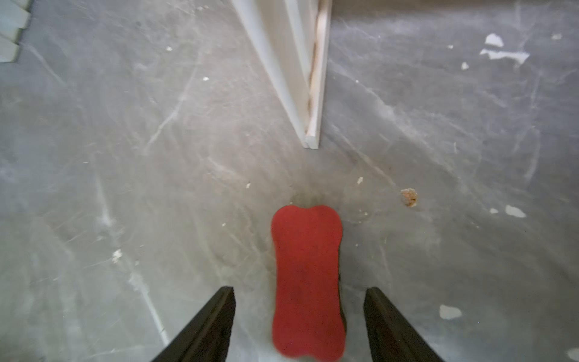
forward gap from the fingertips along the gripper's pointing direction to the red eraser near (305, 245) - 2.1 cm.
